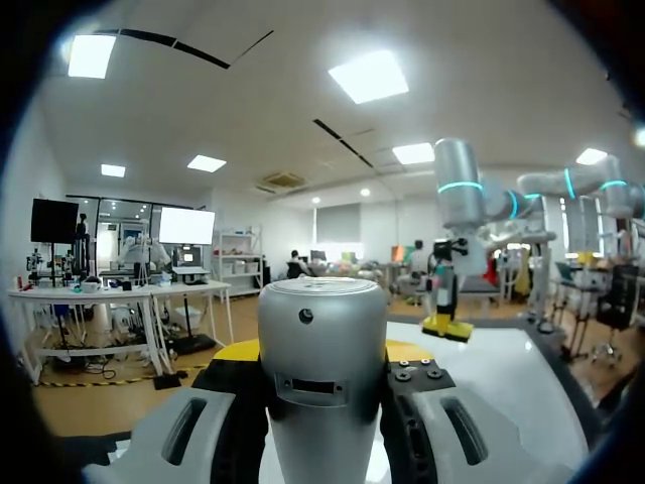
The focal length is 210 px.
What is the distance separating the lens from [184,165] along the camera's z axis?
3.055 meters

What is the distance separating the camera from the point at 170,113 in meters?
1.615

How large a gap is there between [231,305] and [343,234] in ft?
10.853

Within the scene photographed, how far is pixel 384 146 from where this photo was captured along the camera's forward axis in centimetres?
292.5

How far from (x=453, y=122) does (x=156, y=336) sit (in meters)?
4.112

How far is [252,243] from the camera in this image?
5.213 m

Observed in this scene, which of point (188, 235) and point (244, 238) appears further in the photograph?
point (244, 238)

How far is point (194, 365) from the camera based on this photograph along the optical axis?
148.4 centimetres

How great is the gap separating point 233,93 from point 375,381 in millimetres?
2470

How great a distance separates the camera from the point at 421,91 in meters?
1.579

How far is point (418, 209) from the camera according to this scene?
15.808 ft

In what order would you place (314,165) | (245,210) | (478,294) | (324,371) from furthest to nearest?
(245,210) > (314,165) > (478,294) > (324,371)

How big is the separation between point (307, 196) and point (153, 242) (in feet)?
12.395

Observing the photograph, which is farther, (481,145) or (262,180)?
(262,180)

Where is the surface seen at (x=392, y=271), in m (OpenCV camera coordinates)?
(1.544, 0.524, 4.902)

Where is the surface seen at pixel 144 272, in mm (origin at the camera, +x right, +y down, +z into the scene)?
(-2214, 279, 1872)

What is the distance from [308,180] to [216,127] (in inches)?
102.10

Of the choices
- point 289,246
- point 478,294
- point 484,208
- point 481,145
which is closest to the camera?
point 484,208

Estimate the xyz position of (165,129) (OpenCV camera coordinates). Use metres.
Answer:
(-2.152, -1.600, 1.884)

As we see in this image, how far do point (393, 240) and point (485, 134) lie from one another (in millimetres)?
3398

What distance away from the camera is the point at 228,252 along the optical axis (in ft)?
14.704

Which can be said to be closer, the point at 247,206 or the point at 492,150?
the point at 492,150

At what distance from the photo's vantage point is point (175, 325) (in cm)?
210.4
